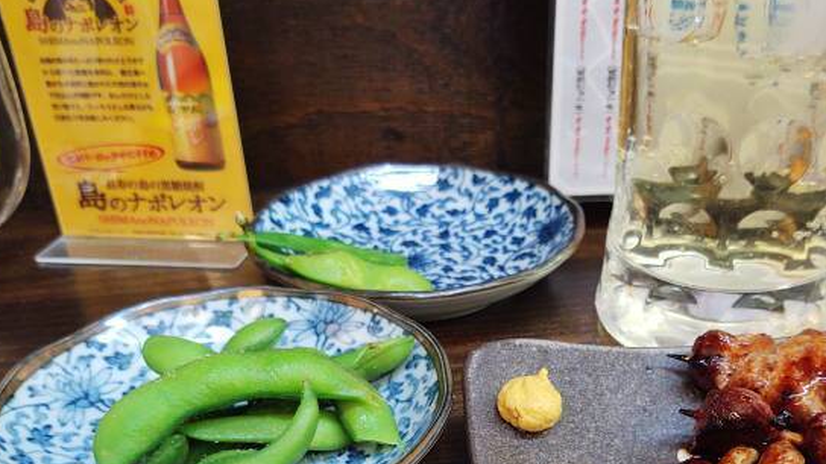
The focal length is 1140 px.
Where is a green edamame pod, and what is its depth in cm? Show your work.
Location: (231, 388)
Edge pixels: (104, 416), (377, 391)
Apparent size = √((377 − 104)² + (416 − 391)²) = 274 px
Physical size ≈ 7.3 cm
Distance from the camera = focal length × physical size ÷ apparent size = 1140 × 7.3 ÷ 274 = 30.4 cm
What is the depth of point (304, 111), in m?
0.476
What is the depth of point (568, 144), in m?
0.458
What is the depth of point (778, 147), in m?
0.341
